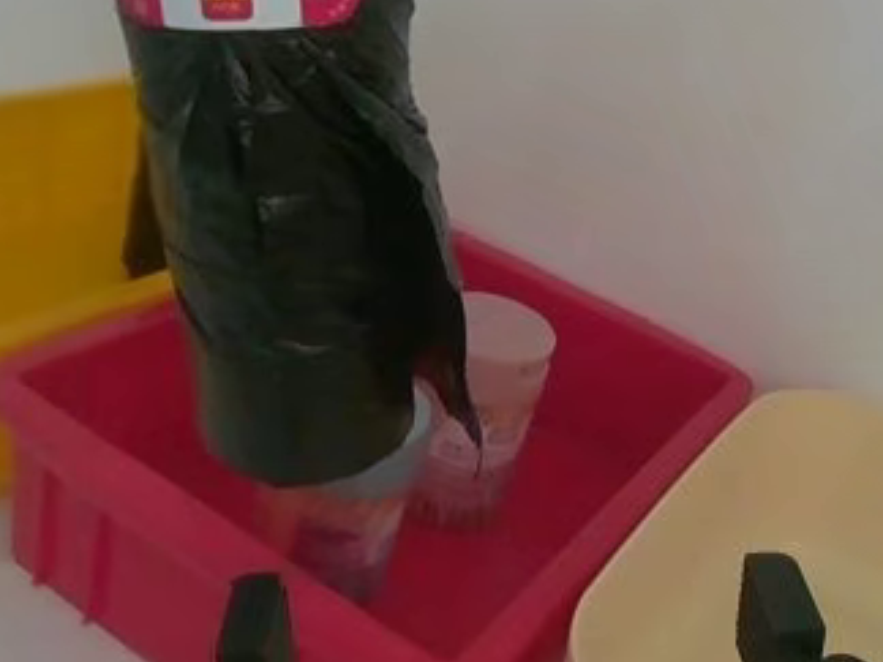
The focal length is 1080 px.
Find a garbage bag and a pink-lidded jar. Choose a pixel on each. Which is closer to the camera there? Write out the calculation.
Garbage bag: at (290, 164), depth: about 16.1 cm
Pink-lidded jar: at (464, 478), depth: about 39.8 cm
Comparison: 16.1 < 39.8
Answer: garbage bag
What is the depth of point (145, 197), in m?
0.49
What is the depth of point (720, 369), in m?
0.44
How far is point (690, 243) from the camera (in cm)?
45.5
